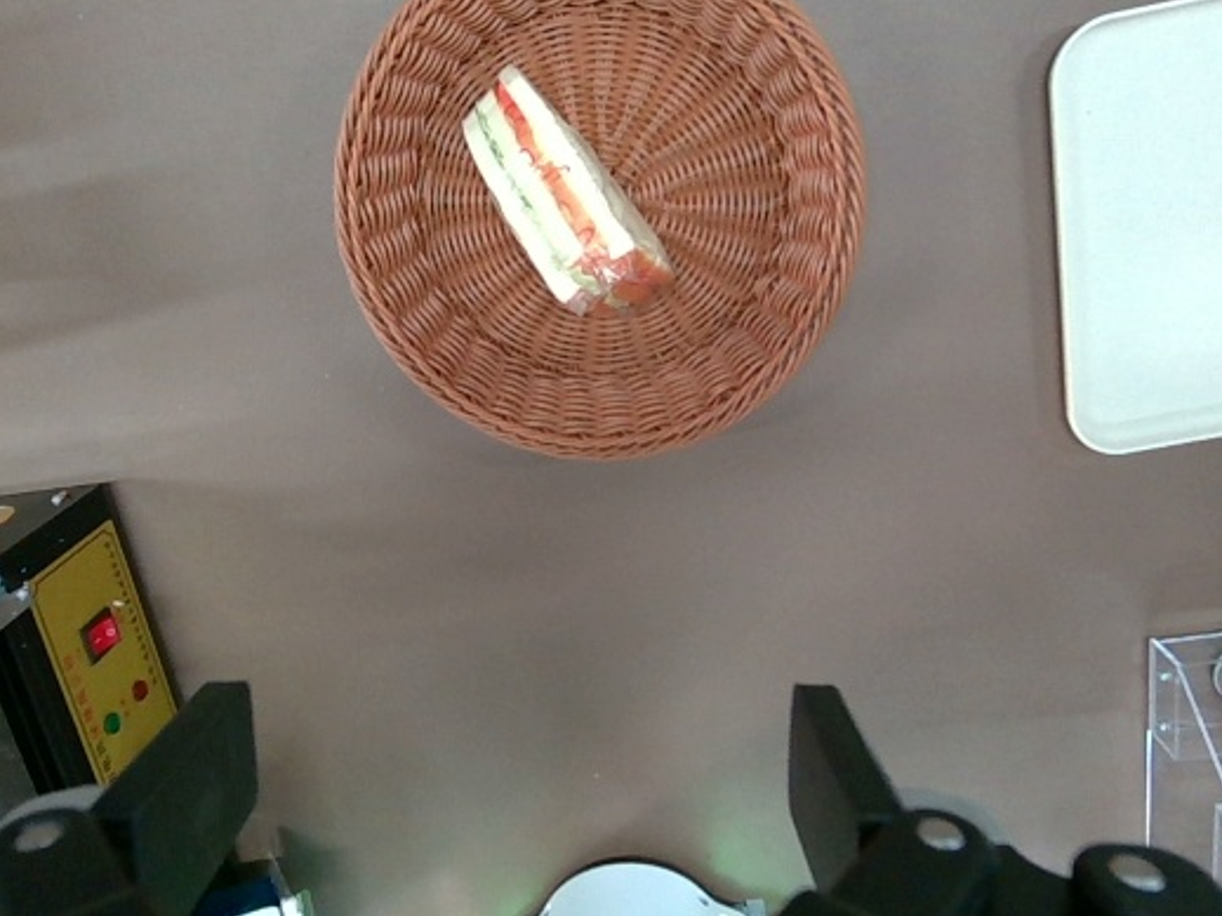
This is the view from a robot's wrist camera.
Input: Is the breadth of the basket at (672, 52) smaller than 20 inches?
Output: Yes
Input: What depth does the camera see the basket at (672, 52) at?
Output: Around 20.3 inches
